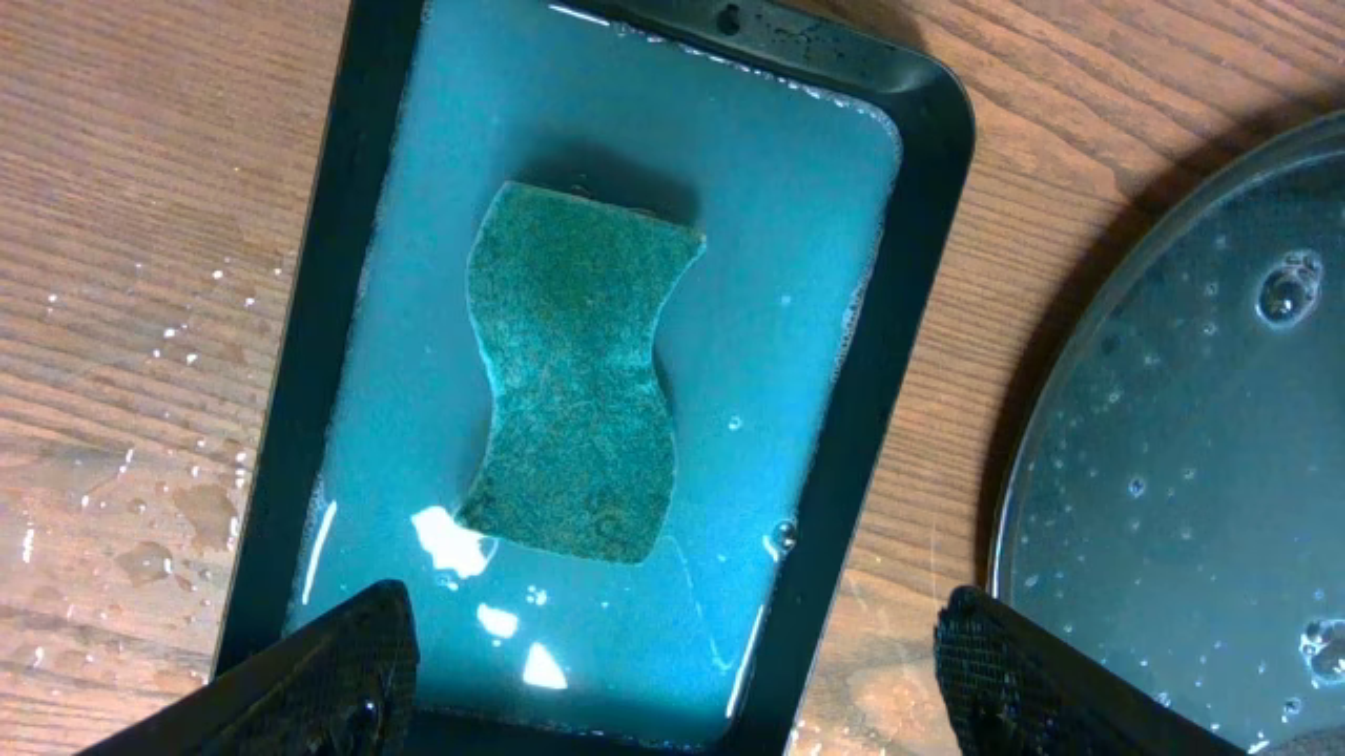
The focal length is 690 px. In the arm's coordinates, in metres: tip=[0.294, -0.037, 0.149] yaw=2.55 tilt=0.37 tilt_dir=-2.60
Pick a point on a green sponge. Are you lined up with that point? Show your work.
Green sponge: pixel (578, 368)
Going straight down, the gripper lands at: (607, 432)
Error right in the picture ≈ -0.010 m
Error up in the picture ≈ 0.021 m
Picture right, in the arm's axes = (cos(yaw), sin(yaw)) = (cos(2.55), sin(2.55)) = (-0.830, 0.558)
Picture up, in the arm's axes = (-sin(yaw), cos(yaw)) = (-0.558, -0.830)
Move = error right * picture right + error up * picture up = -0.010 * (-0.830, 0.558) + 0.021 * (-0.558, -0.830) = (-0.003, -0.023) m
Target = tip + move = (0.294, -0.037) + (-0.003, -0.023) = (0.291, -0.060) m
Length of the move = sqrt((-0.003)^2 + (-0.023)^2) = 0.023 m
Lined up (within 0.02 m)? 0.023 >= 0.02, so no
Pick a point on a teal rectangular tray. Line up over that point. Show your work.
Teal rectangular tray: pixel (883, 250)
Going straight down, the gripper lands at: (607, 432)
Error right in the picture ≈ 0.100 m
Error up in the picture ≈ 0.062 m
Picture right, in the arm's axes = (cos(yaw), sin(yaw)) = (cos(2.55), sin(2.55)) = (-0.830, 0.558)
Picture up, in the arm's axes = (-sin(yaw), cos(yaw)) = (-0.558, -0.830)
Move = error right * picture right + error up * picture up = 0.100 * (-0.830, 0.558) + 0.062 * (-0.558, -0.830) = (-0.118, 0.004) m
Target = tip + move = (0.294, -0.037) + (-0.118, 0.004) = (0.176, -0.033) m
Length of the move = sqrt((-0.118)^2 + 0.004^2) = 0.118 m
Lined up to begin with (within 0.02 m)? 0.118 >= 0.02, so no
